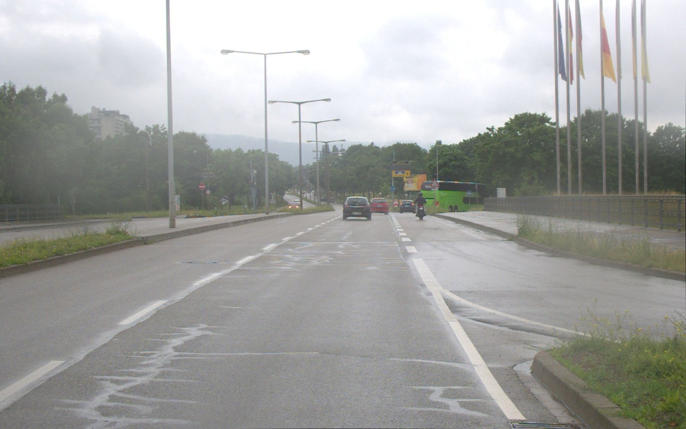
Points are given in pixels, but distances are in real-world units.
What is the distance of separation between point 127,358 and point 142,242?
824 inches

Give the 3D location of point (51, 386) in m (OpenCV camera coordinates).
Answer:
(-2.16, 1.31, 9.15)

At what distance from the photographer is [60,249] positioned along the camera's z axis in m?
24.5

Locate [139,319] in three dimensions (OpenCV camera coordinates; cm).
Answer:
(-231, 124, 1403)

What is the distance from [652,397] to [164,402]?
3.35 metres

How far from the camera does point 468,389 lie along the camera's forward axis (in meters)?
9.45

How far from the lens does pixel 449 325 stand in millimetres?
13636

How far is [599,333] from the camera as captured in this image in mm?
10856

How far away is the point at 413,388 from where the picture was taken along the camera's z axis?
9.39m

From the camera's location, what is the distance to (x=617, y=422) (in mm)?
7424

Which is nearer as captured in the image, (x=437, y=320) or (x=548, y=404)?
(x=548, y=404)

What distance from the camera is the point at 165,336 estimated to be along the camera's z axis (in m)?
12.4

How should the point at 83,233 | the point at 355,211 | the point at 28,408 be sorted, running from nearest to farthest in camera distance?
1. the point at 28,408
2. the point at 83,233
3. the point at 355,211

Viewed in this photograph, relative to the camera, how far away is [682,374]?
30.1 feet

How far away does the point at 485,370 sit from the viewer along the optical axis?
1037 cm

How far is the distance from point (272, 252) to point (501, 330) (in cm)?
1529

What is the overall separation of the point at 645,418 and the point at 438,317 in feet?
23.3

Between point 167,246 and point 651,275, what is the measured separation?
1195 centimetres

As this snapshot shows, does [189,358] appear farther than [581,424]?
Yes

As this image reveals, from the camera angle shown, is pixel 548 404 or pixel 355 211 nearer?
pixel 548 404

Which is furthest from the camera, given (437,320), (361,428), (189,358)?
(437,320)

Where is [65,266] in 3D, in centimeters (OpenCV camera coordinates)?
(-518, 104, 2308)

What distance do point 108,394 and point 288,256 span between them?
58.8 feet
